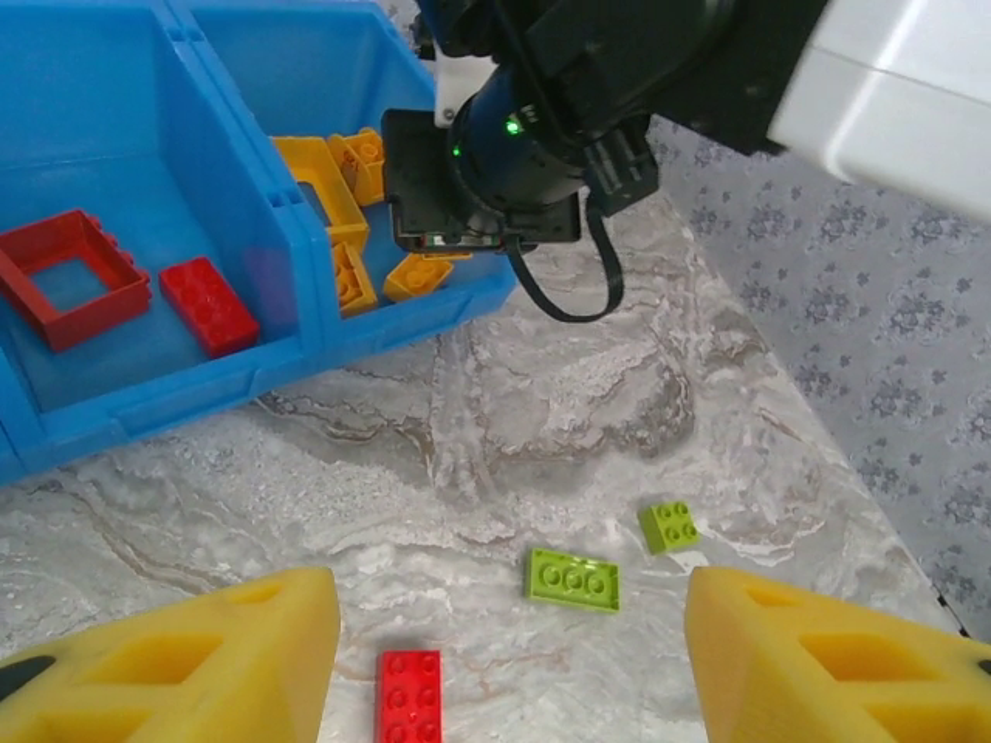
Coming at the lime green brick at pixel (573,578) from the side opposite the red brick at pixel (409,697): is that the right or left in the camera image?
right

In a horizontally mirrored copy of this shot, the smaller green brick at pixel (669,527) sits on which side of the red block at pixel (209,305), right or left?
left

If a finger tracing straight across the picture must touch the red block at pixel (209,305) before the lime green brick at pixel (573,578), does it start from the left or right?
left

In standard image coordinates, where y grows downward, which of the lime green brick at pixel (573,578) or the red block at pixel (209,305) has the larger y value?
the lime green brick

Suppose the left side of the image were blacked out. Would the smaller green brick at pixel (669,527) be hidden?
no

